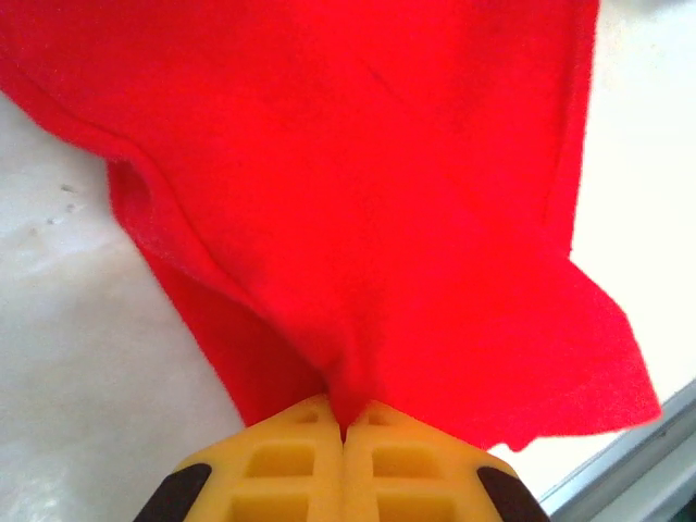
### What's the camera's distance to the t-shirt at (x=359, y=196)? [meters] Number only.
0.104

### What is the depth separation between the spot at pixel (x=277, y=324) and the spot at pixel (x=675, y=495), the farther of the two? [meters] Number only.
0.052

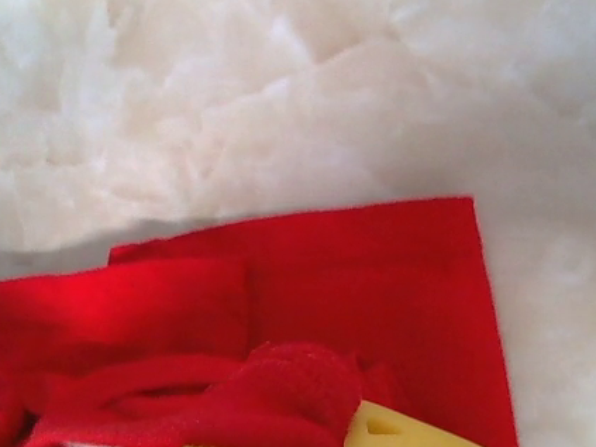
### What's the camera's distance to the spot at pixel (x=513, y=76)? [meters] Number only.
0.187

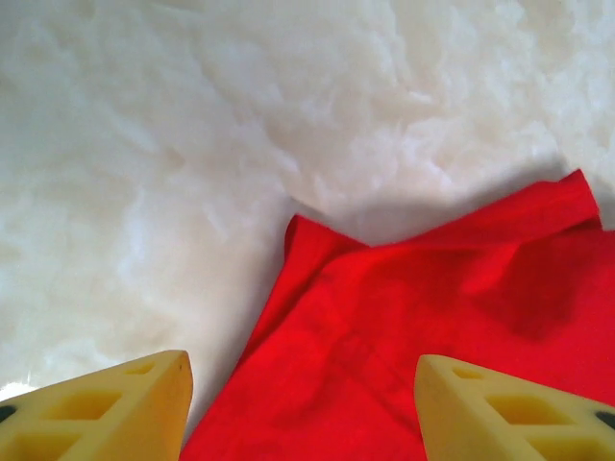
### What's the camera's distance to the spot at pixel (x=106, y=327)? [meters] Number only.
0.165

